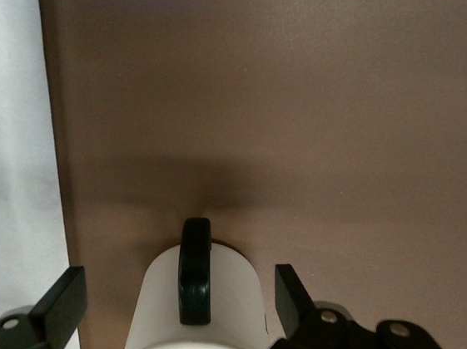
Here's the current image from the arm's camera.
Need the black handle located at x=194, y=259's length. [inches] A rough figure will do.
Best guess, 2 inches.
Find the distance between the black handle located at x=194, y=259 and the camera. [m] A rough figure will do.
0.17 metres.
